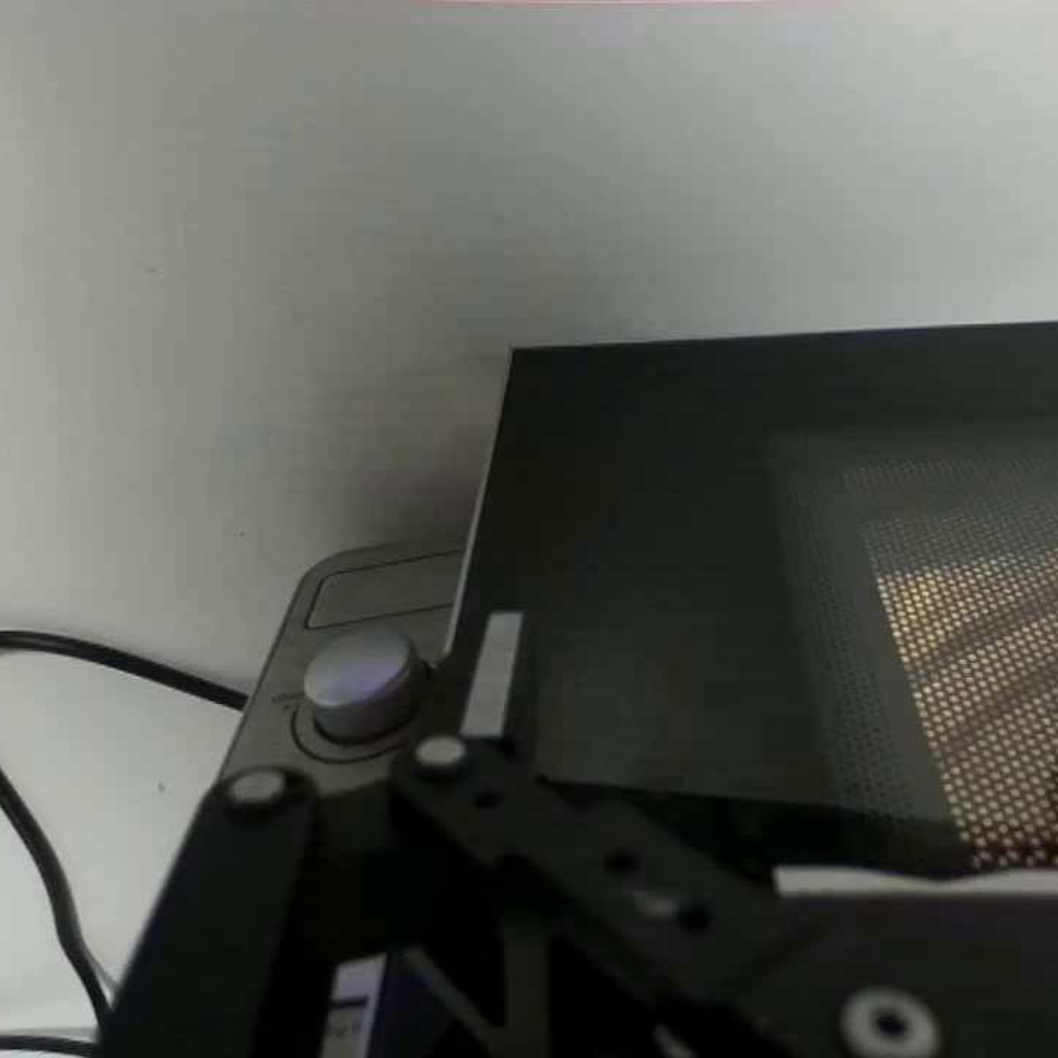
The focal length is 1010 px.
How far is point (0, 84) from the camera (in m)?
0.26
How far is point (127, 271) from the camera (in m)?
0.29
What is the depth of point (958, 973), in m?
0.08
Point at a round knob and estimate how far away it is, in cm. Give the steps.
Pixel: (366, 684)
Edge pixels: (310, 705), (422, 660)
Size in pixels = sqrt((422 - 310)^2 + (705 - 660)^2) = 121 px
Real size ≈ 3.0 cm
Distance = focal length * real size / size in pixels = 1010 * 3.0 / 121 = 25.0 cm
